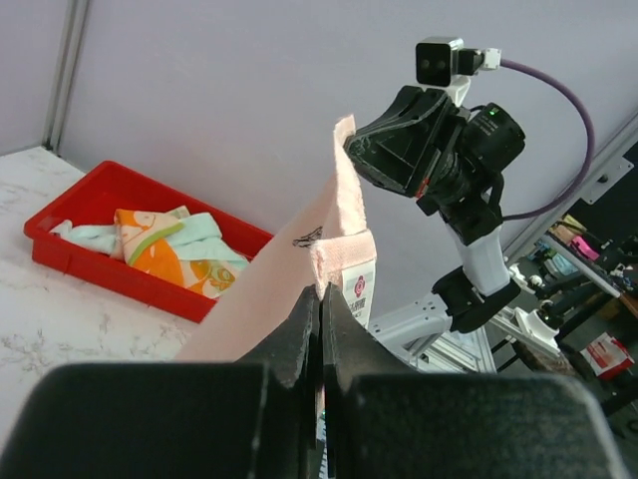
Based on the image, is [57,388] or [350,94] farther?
[350,94]

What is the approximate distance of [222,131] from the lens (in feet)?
2.800

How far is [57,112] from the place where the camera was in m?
0.878

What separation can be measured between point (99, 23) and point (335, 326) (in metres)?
0.955

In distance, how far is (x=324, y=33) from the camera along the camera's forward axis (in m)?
0.737

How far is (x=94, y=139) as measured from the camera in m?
0.914

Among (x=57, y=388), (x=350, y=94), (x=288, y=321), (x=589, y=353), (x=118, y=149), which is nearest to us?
(x=57, y=388)

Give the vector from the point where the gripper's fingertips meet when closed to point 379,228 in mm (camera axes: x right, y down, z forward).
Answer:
(126, -49, 749)

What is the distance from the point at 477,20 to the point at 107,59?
74.7 centimetres

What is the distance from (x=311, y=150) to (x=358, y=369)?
2.626ft

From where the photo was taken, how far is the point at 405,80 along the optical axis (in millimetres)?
754

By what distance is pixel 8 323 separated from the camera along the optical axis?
55.0cm

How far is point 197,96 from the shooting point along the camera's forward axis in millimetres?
828

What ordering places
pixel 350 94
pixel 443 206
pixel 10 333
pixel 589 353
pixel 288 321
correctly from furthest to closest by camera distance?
1. pixel 589 353
2. pixel 350 94
3. pixel 10 333
4. pixel 443 206
5. pixel 288 321

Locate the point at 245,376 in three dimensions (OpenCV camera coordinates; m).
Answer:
(-0.007, 0.012, 0.034)

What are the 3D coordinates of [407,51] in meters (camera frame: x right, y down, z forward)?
(0.155, -0.357, 0.731)

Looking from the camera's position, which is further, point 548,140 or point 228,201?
point 228,201

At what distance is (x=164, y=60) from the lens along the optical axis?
2.639 ft

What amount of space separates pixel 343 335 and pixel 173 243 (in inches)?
30.21

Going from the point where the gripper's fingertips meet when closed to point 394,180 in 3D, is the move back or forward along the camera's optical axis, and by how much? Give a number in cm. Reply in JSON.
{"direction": "forward", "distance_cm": 20.5}

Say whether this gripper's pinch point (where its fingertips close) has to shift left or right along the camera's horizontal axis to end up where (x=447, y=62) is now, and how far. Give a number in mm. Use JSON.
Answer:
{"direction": "right", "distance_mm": 118}

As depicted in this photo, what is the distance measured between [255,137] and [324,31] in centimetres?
25.4

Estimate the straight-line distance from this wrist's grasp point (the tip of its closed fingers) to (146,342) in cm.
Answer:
59.1

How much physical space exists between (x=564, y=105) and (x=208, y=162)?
29.38 inches

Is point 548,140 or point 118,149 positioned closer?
point 548,140

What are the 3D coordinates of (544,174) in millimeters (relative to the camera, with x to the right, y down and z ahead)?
(461, -140, 813)

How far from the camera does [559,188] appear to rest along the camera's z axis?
2.695 feet
